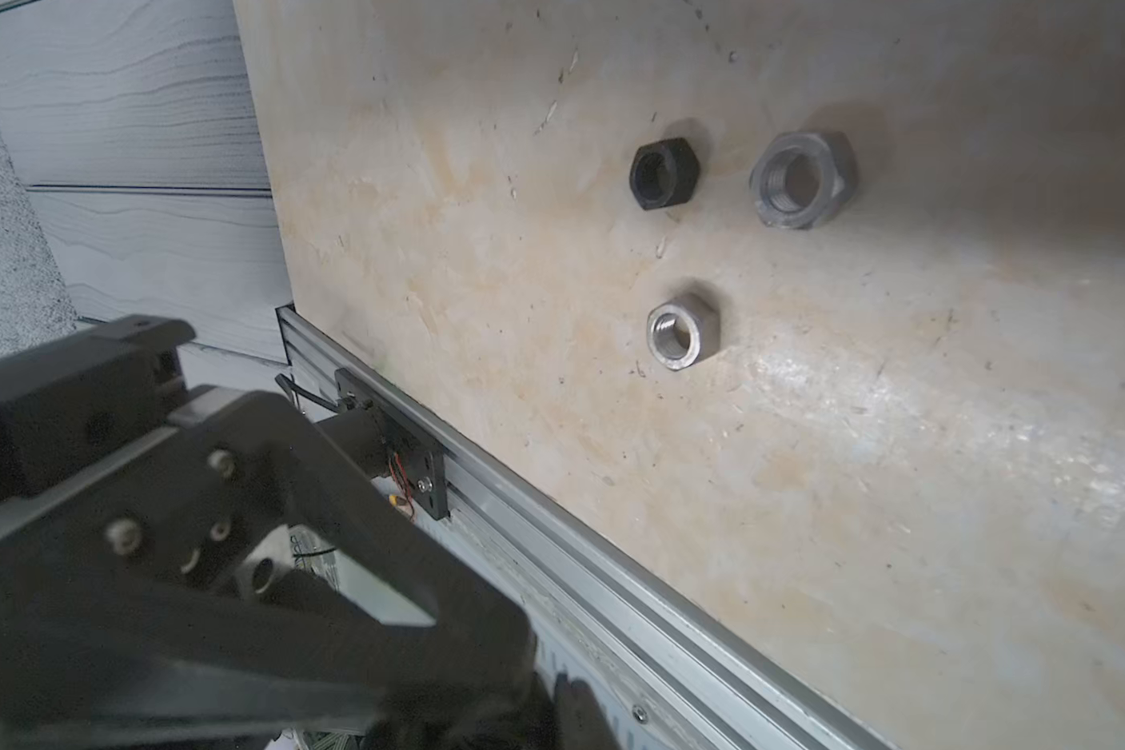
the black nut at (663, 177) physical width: 2.4 cm.
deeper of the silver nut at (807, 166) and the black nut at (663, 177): The black nut.
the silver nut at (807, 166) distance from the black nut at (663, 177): 5.1 cm.
